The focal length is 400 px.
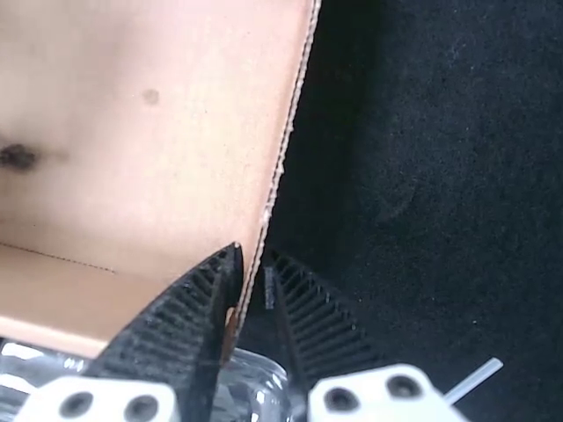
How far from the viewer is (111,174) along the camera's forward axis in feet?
0.479

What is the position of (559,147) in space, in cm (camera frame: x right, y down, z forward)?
(10.4, -2.2, 14.7)

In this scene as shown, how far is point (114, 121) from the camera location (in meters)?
0.145

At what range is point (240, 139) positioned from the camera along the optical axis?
142 mm

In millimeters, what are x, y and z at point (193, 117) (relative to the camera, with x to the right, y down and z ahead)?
(-30, -32, 143)

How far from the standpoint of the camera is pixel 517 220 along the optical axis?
14.9 cm

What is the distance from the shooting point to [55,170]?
147 mm

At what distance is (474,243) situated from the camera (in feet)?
0.492

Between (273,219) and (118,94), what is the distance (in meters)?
0.072

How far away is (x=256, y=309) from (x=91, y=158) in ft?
0.271

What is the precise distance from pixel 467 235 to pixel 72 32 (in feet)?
0.531

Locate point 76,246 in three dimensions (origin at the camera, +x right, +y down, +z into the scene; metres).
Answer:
(-0.074, 0.015, 0.148)

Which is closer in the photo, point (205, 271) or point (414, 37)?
point (205, 271)

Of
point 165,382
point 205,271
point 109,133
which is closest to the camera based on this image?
point 165,382

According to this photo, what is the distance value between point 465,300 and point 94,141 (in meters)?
0.149

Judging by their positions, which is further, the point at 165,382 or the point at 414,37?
the point at 414,37

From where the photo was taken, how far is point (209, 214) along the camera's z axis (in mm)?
145

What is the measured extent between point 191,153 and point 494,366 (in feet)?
0.456

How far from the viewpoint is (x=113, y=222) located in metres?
0.147

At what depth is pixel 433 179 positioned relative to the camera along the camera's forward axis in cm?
14.9

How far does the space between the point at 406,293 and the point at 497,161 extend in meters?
0.059

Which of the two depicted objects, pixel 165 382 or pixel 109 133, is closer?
pixel 165 382

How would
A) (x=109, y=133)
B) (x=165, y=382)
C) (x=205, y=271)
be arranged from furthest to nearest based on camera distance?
1. (x=109, y=133)
2. (x=205, y=271)
3. (x=165, y=382)
